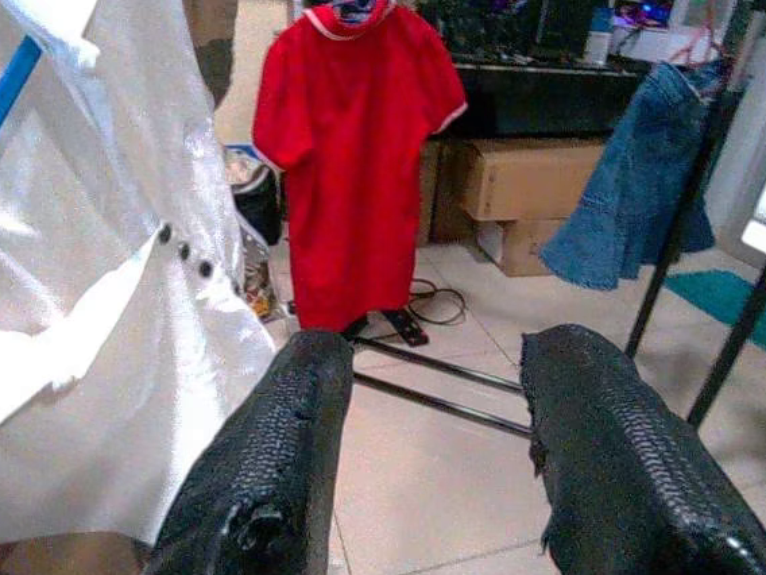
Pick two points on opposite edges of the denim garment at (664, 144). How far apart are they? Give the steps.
Physical span ~ 40.9 cm
Edges: (582, 285), (713, 62)
Span in pixels = sqrt((713 - 582)**2 + (285 - 62)**2) = 259 px
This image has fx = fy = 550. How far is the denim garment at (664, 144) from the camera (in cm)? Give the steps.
Depth = focal length * physical span / span in pixels = 550 * 40.9 / 259 = 86.9 cm
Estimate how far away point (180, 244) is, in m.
0.370
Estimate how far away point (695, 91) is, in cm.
77.7
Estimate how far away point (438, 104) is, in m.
1.081
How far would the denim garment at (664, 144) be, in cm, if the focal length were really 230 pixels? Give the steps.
Depth = focal length * physical span / span in pixels = 230 * 40.9 / 259 = 36.3 cm
